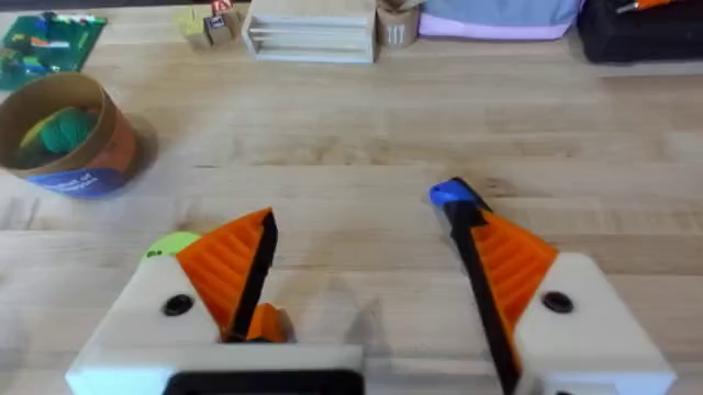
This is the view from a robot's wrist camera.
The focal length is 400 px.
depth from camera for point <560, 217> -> 458 mm
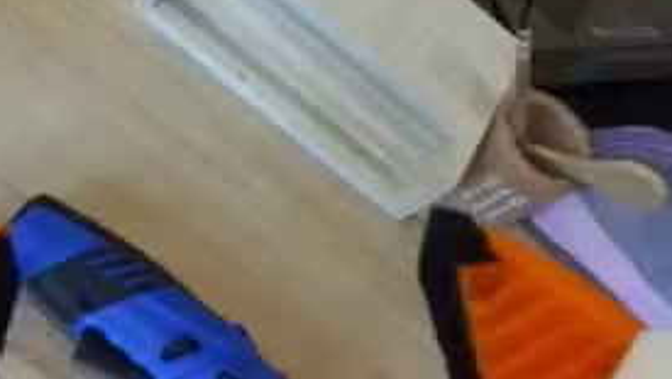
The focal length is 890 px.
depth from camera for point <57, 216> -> 359 mm
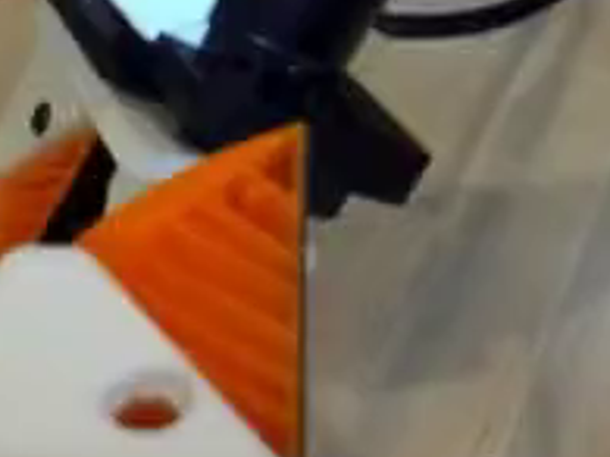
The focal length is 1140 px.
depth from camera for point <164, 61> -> 240 mm
